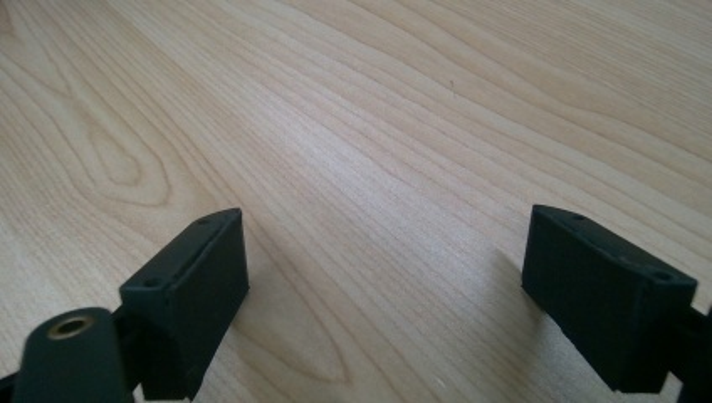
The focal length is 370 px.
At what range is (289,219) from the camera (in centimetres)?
11.0

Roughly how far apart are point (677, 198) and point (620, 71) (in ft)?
0.191

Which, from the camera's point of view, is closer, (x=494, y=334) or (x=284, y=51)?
(x=494, y=334)

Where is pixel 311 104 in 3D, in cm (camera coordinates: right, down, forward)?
(-1.6, -3.5, 13.3)

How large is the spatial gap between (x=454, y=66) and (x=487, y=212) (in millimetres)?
65

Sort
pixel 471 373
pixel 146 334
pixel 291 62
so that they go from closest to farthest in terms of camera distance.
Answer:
pixel 146 334 < pixel 471 373 < pixel 291 62

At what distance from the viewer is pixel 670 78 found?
0.464 feet

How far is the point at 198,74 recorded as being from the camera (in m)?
0.141

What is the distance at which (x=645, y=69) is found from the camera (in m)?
0.144

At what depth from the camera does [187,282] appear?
0.060m

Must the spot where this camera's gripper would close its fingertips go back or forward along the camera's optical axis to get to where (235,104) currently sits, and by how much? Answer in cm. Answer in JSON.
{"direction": "forward", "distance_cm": 2.1}

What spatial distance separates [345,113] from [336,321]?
0.072 meters

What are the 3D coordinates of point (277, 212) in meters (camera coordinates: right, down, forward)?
(-0.024, 0.003, 0.112)

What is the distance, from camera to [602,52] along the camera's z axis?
0.149 meters

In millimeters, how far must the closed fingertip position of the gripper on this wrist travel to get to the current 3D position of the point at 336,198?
16

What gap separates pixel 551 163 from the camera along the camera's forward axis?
12.1 centimetres

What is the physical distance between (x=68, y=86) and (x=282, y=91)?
82 mm

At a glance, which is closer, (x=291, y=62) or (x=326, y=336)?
(x=326, y=336)

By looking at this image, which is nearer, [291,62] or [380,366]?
[380,366]

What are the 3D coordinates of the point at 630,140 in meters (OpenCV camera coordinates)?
(0.096, -0.021, 0.126)

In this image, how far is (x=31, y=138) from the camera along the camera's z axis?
12.5cm

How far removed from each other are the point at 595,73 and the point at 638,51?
1.02 inches

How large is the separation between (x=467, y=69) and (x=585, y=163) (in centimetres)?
5.5

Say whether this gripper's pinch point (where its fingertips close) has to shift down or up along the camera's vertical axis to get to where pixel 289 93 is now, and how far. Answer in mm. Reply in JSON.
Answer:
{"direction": "up", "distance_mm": 47}

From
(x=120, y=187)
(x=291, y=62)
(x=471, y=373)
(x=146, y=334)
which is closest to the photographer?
(x=146, y=334)

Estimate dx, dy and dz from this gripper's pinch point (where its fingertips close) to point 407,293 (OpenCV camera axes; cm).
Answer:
(0.5, 1.9, -1.3)

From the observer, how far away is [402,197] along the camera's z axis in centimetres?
11.4
